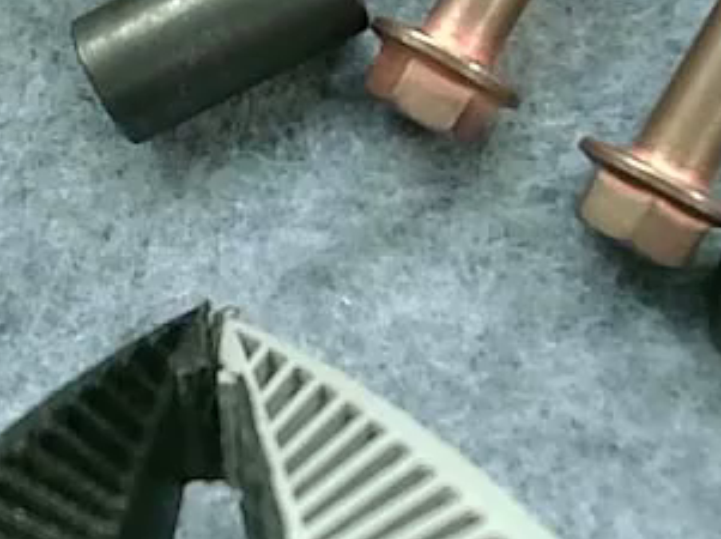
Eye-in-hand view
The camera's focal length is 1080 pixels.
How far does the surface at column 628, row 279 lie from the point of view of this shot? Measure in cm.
14 centimetres
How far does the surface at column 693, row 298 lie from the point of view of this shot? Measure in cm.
14 centimetres
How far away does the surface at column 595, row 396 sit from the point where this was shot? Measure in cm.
14 centimetres
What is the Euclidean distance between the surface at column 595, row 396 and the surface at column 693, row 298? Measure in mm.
17 millimetres
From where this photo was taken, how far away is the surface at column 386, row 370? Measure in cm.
14 centimetres
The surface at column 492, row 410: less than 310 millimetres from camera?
Yes
